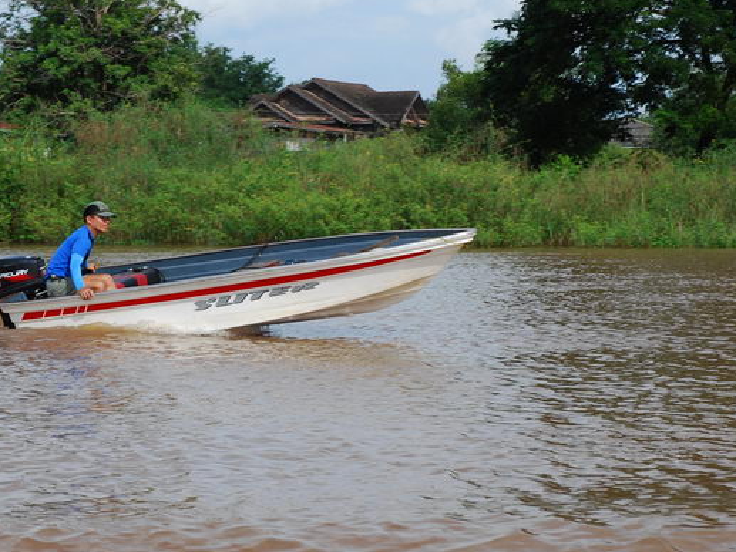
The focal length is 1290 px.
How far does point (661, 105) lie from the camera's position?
39191 millimetres

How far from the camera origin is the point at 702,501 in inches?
238

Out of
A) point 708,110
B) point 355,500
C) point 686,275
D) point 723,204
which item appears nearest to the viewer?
point 355,500

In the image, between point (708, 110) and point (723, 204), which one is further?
point (708, 110)

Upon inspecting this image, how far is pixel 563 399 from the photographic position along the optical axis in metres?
9.13

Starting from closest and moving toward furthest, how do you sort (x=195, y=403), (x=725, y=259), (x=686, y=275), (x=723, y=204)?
1. (x=195, y=403)
2. (x=686, y=275)
3. (x=725, y=259)
4. (x=723, y=204)

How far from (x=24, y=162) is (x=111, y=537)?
27333mm

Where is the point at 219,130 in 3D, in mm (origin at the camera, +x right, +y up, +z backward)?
(-3897, 3837, -33986)

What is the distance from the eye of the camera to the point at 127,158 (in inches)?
1275

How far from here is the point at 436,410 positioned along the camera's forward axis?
867 cm

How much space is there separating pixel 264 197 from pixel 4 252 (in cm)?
595

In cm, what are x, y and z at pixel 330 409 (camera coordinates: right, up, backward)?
(-25, -89, -867)

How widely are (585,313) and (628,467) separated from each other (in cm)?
852

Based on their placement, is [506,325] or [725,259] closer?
[506,325]

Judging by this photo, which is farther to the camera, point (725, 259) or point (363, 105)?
point (363, 105)

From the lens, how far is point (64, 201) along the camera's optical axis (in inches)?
1227

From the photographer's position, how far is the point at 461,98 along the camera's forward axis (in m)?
59.0

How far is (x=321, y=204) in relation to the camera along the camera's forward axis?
29.2 metres

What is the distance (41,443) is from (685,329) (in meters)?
8.03

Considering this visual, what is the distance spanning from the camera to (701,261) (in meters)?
25.4

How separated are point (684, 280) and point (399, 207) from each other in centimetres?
1066

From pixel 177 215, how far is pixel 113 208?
2115 millimetres

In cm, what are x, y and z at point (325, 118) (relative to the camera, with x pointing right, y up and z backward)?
(-232, 850, -7013)
